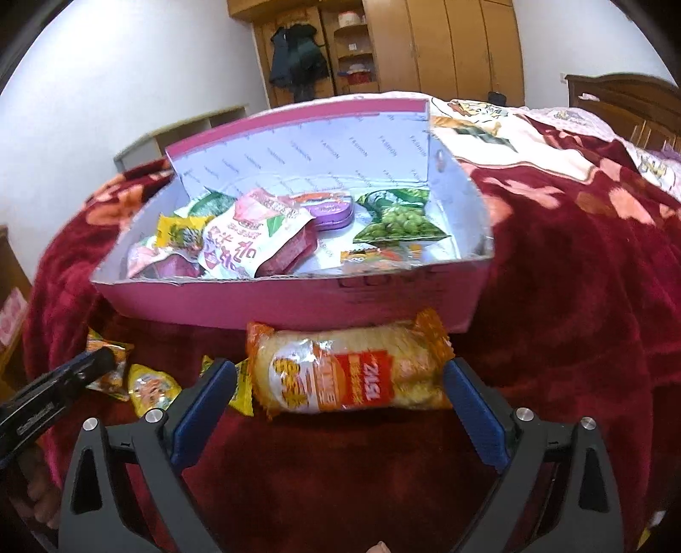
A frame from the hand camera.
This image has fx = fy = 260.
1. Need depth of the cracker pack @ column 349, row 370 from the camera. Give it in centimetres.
About 10.6 centimetres from the camera.
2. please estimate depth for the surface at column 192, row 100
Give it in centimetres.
I'd estimate 147.2 centimetres.
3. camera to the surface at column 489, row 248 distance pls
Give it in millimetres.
Estimated at 92 millimetres.
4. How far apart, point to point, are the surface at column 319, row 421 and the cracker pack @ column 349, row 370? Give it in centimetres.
Somewhere around 3.4 centimetres.
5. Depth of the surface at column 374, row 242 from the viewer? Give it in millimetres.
Depth: 151 millimetres.
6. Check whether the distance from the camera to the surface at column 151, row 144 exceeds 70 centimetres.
yes
